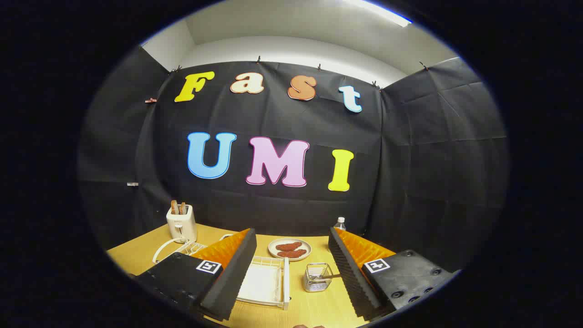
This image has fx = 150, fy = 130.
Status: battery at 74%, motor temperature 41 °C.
### Estimate how far from the lens the bottle at pixel [340, 223] is. Reply in plain English.
Roughly 59.4 centimeters.

### Compute the depth of point [348, 140] in camera coordinates. Reply in plain English.
Depth: 93.6 centimeters.

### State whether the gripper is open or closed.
The gripper is open.

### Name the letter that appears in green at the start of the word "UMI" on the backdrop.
It's U, but it's blue, not green.

### Quick one: depth of point [292, 143]? Reply in plain English.
85.2 centimeters from the camera.

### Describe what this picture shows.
A fisheye view shows a gripper over a light wooden table with several items on it, in front of a black backdrop with colorful letters spelling "Fast UMI".

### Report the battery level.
74%

### Depth estimate for the toaster at pixel [181, 224], please. Reply in plain English.
The depth is 45.6 centimeters.

